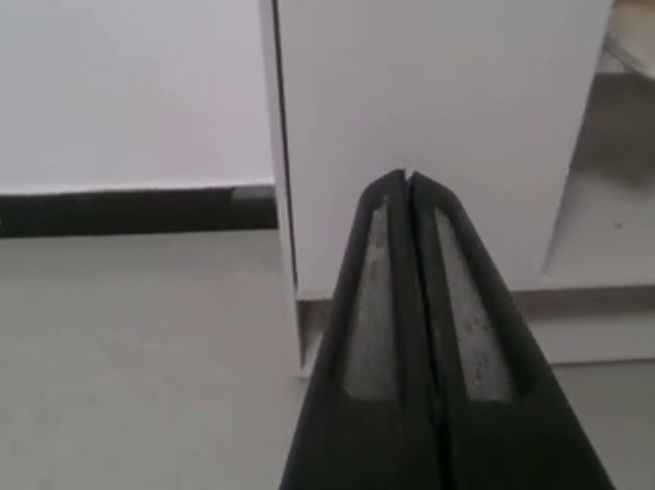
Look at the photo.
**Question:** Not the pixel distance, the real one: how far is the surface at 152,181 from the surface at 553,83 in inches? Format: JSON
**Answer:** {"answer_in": 21.0}

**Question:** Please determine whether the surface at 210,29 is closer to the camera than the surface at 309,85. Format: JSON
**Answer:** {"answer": false}

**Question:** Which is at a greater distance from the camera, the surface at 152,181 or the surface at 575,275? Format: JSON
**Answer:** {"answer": "surface at 152,181"}

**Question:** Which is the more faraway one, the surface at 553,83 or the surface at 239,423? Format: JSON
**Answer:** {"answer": "surface at 239,423"}

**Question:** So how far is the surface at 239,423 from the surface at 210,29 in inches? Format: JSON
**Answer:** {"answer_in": 16.4}

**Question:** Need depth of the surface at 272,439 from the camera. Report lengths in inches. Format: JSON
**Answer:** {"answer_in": 26.9}

